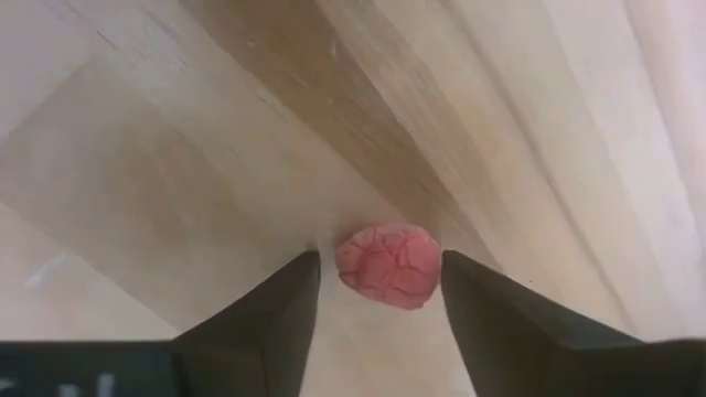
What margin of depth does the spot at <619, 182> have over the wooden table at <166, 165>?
0.022 m.

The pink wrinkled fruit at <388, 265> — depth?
I'd estimate 0.095 m.

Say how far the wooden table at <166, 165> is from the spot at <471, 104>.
0.082 m

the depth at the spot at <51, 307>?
0.100 m, roughly.

